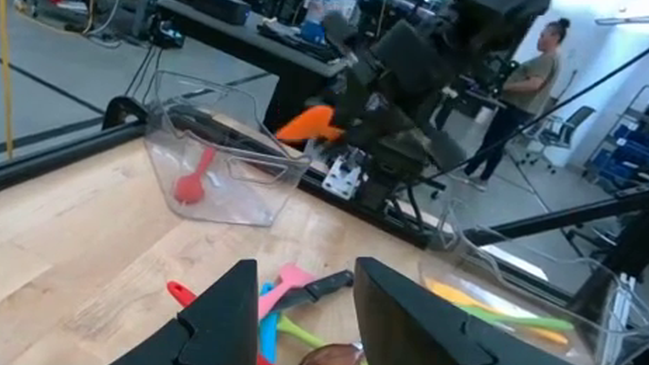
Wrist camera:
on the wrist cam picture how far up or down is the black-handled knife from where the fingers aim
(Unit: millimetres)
202 millimetres down
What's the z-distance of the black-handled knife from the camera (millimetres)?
about 468 millimetres
